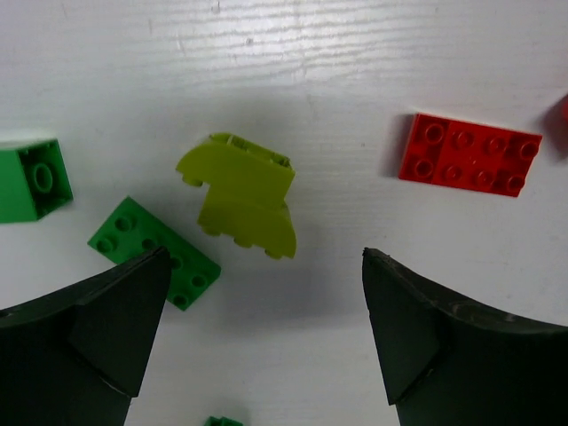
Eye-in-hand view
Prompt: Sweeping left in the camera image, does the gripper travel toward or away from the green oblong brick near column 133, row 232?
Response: toward

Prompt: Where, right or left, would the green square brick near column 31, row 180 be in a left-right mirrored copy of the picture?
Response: right

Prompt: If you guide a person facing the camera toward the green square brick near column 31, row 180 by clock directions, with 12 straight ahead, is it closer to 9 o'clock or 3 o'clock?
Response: 3 o'clock

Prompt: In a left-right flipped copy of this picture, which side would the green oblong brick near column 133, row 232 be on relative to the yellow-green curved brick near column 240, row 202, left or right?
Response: right

